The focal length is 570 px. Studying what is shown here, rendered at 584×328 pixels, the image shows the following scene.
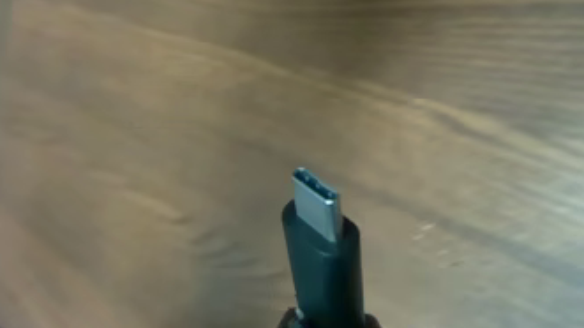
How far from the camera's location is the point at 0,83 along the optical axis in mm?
842

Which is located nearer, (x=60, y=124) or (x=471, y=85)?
(x=471, y=85)

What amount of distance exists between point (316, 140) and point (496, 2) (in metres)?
0.17

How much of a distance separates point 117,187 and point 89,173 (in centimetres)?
6.0

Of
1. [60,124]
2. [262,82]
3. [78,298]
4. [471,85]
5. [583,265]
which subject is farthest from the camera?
[60,124]

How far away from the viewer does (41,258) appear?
73.7cm

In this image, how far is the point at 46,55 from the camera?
762 millimetres

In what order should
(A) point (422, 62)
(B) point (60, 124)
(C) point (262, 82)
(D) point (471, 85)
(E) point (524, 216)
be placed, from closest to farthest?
(E) point (524, 216) → (D) point (471, 85) → (A) point (422, 62) → (C) point (262, 82) → (B) point (60, 124)

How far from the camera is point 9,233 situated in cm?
79.7

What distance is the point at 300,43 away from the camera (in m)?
0.47

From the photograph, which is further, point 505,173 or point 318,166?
point 318,166

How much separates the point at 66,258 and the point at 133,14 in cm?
29.3

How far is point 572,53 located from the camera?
1.079 ft

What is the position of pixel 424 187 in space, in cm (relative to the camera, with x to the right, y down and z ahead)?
(9.3, 1.6, 39.4)

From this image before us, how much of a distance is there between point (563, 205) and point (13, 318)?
0.70m

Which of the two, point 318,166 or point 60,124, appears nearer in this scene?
point 318,166

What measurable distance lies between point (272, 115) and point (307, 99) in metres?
0.04

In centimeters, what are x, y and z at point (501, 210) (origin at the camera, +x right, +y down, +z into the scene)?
(13.4, 3.0, 35.6)

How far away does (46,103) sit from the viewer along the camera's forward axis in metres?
0.75

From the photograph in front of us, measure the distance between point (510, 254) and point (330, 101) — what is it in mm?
180

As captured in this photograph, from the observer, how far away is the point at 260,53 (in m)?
0.51

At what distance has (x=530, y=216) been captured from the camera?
0.34m

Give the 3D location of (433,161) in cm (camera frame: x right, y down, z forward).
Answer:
(9.8, -0.2, 38.9)
